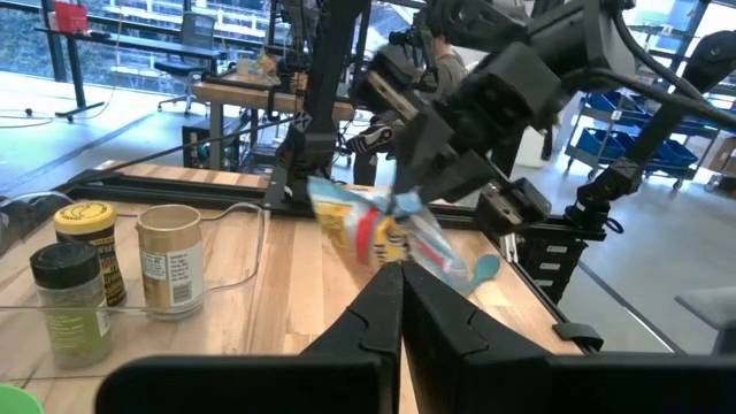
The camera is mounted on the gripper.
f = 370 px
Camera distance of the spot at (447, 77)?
6.0 feet

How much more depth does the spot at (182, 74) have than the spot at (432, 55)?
6.2 feet

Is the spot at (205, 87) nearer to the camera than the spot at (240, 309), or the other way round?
the spot at (240, 309)

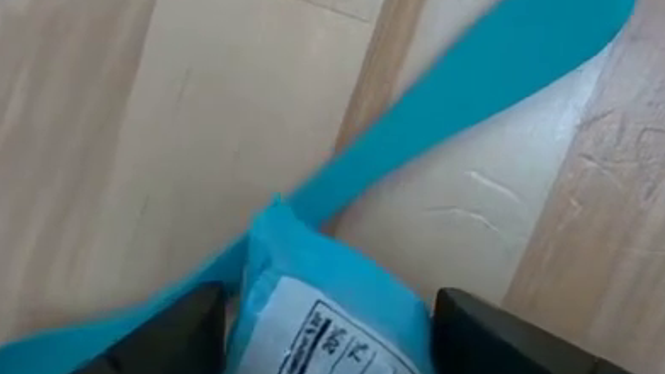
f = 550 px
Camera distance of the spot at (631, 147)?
0.4 feet

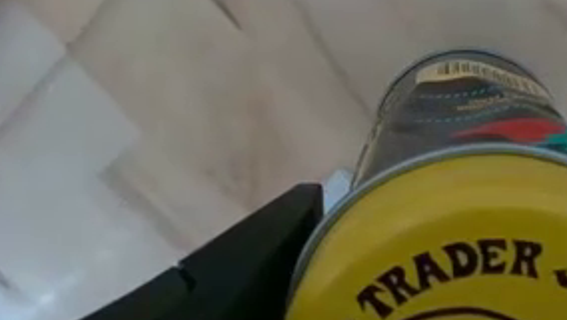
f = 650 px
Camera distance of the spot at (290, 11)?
0.6 feet

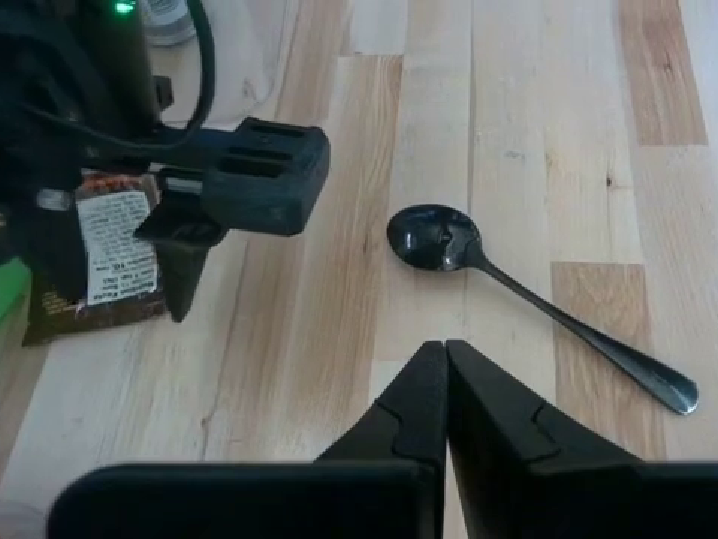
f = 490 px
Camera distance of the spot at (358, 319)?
0.8 feet

